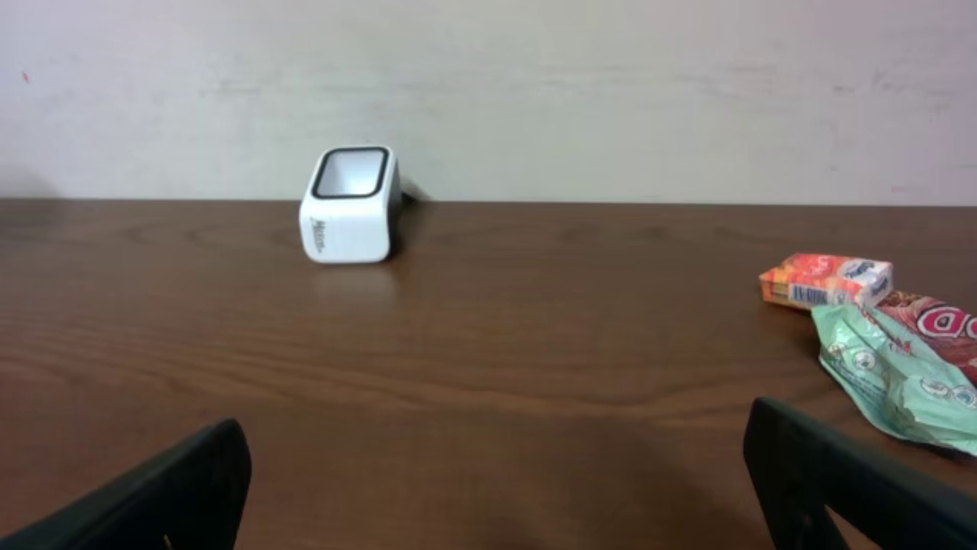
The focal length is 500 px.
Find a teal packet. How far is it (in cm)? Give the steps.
Position in the image: (893, 375)
Edges: (866, 417), (925, 343)
Span in pixels = √((925 - 866)² + (417 - 343)²) = 95 px
Physical span ≈ 5.5 cm
Distance from the camera = focal length × physical span / span in pixels = 500 × 5.5 / 95 = 28.9 cm
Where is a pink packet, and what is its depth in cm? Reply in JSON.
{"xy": [935, 324], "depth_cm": 32.9}
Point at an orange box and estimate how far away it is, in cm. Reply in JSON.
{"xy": [825, 281], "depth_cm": 36.8}
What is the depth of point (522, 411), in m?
0.322
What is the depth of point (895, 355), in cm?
29.1
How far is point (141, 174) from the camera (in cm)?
65.8
